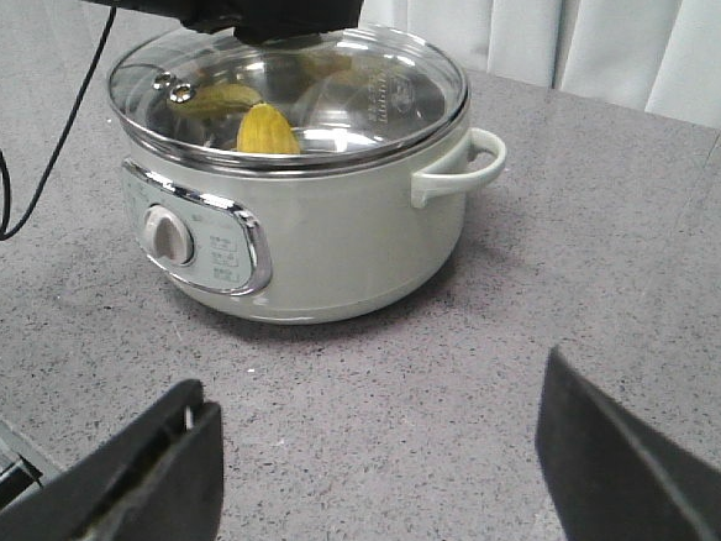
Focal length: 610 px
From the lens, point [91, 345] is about 42 centimetres away.
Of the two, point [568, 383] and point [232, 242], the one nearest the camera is point [568, 383].
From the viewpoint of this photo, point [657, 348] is 41 centimetres away.
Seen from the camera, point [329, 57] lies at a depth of 50 centimetres.
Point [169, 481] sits 9 centimetres from the camera.
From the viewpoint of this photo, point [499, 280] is 47 centimetres away.
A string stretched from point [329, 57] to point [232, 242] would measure 22 centimetres.
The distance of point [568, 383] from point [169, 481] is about 7 centimetres.
